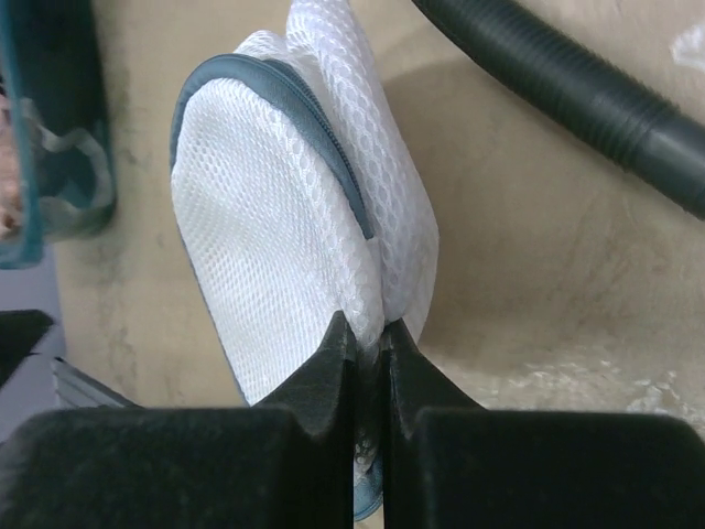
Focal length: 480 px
Need depth of the surface at (232, 149) from the camera.
A. 87mm
B. 675mm
C. 340mm
D. 172mm
D.
Find which of the surface at (109, 176) and the surface at (595, 97) lies farther from the camera.
A. the surface at (109, 176)
B. the surface at (595, 97)
A.
Going by depth from the camera, is the surface at (389, 176) the nearer one relative to the surface at (231, 483)?
A. No
B. Yes
A.
How far does the camera sit from the surface at (626, 40)?
A. 267mm
B. 163mm
C. 99mm
B.
The surface at (232, 149) is how far from the surface at (231, 483)?
A. 58mm
B. 155mm
C. 253mm
D. 95mm
B.
Using depth, how far is the surface at (359, 297) from the surface at (595, 97)?
A. 104mm
B. 173mm
C. 62mm
A.
